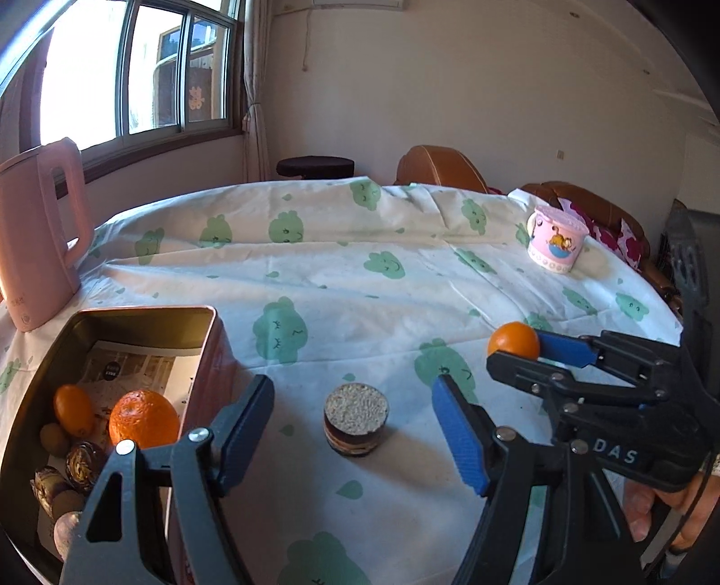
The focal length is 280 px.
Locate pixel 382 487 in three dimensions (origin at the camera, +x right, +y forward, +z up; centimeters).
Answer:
(1.6, 12.2, -9.4)

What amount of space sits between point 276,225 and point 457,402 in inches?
11.91

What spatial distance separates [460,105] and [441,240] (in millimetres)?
2285

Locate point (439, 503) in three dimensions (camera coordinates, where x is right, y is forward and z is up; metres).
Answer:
(0.047, 0.114, -0.103)

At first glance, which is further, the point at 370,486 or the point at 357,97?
the point at 357,97

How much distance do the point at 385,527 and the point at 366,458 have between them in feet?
0.138

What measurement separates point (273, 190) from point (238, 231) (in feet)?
0.251

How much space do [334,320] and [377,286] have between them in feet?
0.221

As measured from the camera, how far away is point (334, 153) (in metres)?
2.140

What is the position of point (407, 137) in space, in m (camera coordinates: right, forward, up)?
(0.471, 2.002, 1.465)

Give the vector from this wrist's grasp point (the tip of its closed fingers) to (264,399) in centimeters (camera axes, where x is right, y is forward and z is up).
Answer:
(-3.5, -2.9, -0.2)

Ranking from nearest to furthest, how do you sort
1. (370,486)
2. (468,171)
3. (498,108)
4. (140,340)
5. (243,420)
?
(243,420) < (370,486) < (140,340) < (468,171) < (498,108)

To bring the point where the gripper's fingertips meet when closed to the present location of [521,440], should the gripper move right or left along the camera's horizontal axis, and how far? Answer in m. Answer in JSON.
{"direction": "right", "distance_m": 0.052}

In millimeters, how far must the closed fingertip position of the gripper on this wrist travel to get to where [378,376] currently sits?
57

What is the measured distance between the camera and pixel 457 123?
1852mm

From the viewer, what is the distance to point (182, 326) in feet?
0.545

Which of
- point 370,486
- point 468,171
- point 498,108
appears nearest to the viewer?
point 370,486

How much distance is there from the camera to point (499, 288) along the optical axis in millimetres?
276

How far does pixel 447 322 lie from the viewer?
0.234 metres

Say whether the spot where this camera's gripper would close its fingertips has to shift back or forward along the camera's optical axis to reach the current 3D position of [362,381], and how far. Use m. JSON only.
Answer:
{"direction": "forward", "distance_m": 0.048}

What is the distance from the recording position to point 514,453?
0.061 meters

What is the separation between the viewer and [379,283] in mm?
274

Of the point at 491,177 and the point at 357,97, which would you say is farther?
the point at 491,177

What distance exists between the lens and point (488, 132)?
185.2 centimetres

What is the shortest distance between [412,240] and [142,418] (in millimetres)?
351

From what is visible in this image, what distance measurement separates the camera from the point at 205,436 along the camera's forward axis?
67 mm

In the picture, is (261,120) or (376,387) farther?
(261,120)
